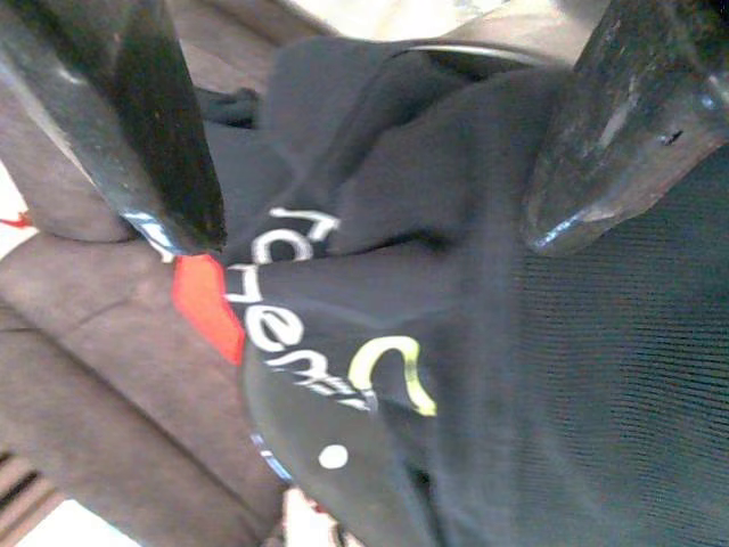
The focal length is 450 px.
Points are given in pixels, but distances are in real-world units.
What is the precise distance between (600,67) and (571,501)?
0.10 meters

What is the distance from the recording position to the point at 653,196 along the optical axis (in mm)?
70

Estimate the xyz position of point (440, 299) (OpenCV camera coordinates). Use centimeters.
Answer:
(2.1, 0.6, 12.4)

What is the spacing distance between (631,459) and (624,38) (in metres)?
0.09

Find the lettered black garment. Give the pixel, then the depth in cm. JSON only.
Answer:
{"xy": [456, 376], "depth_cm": 13.4}

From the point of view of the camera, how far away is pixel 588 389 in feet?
0.35

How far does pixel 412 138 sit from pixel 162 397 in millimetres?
919

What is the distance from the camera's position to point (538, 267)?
10.6cm

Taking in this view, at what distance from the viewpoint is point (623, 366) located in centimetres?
10.2

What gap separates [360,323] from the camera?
0.15 meters

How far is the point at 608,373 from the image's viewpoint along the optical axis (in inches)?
4.08

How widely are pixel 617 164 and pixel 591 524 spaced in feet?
0.32

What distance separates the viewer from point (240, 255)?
7.83 inches

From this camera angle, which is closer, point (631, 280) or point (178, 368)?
point (631, 280)

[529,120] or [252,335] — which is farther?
[252,335]

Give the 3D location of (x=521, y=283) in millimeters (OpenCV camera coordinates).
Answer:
(38, 2, 109)

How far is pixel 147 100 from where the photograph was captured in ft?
0.21

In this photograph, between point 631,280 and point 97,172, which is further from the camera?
point 631,280
